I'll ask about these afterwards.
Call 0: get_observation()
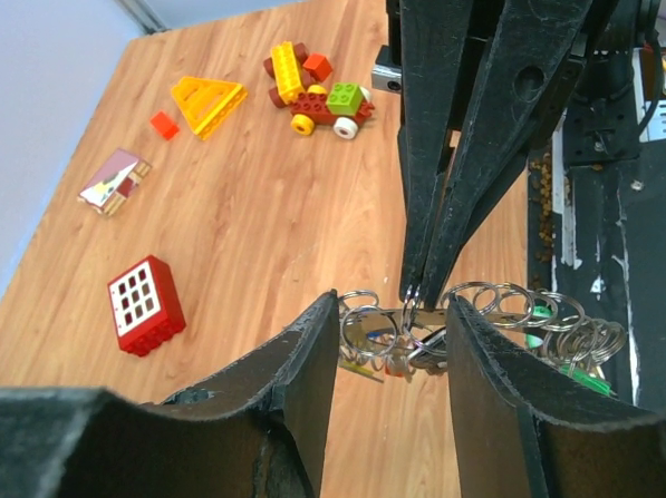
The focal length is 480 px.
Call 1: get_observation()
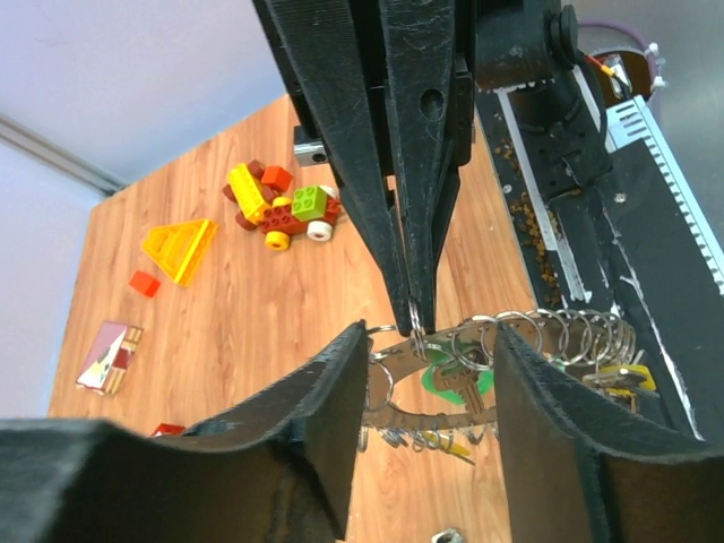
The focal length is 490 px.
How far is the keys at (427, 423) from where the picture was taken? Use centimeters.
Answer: 17.6
